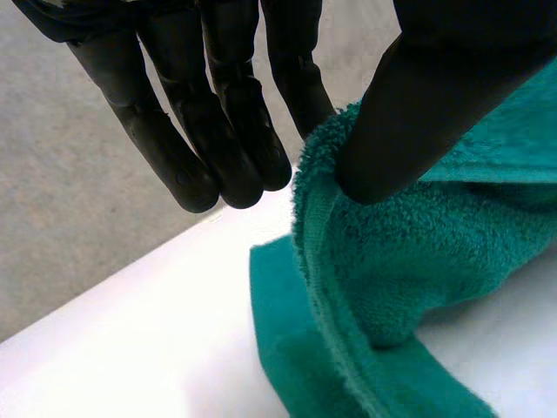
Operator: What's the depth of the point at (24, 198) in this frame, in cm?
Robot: 53.7 centimeters
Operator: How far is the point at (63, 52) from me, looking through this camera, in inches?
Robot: 20.6 inches
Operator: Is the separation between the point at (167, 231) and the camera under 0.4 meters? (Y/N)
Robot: N
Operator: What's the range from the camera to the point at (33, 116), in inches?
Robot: 20.5 inches
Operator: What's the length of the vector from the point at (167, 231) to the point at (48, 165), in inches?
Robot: 8.8 inches
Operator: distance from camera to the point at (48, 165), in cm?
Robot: 54.3 centimeters
